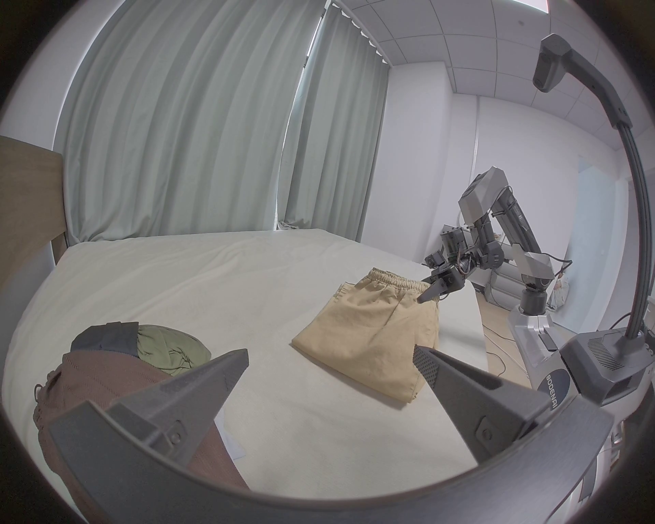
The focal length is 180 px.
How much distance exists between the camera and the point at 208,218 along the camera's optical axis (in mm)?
1016

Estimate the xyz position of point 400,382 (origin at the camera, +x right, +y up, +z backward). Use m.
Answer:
(0.122, -0.200, -0.247)

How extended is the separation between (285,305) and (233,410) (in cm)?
29.2

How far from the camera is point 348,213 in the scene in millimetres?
2086

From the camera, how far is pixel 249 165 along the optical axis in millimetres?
1077

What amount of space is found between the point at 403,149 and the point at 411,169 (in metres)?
0.29

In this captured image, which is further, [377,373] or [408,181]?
[408,181]

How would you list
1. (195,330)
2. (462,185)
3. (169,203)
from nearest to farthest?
1. (195,330)
2. (169,203)
3. (462,185)

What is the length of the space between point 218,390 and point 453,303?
83.9 cm

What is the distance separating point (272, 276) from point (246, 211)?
84.1 centimetres

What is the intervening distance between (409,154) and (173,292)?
8.134 ft

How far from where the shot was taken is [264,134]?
104.8 cm

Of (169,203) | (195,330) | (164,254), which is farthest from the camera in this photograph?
(169,203)

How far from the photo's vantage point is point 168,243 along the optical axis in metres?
0.70

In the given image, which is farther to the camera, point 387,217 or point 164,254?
point 387,217

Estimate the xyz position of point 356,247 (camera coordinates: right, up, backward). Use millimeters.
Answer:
(220, 116, -1309)

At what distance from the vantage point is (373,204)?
7.297 feet

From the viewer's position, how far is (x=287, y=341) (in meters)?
0.34

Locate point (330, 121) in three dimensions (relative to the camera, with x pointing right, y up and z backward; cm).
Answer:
(2.6, 129.8, -136.3)

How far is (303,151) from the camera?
1.32 metres

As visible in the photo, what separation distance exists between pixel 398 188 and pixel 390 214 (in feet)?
1.13

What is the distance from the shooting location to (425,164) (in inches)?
69.98

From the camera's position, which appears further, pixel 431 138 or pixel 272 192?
pixel 431 138
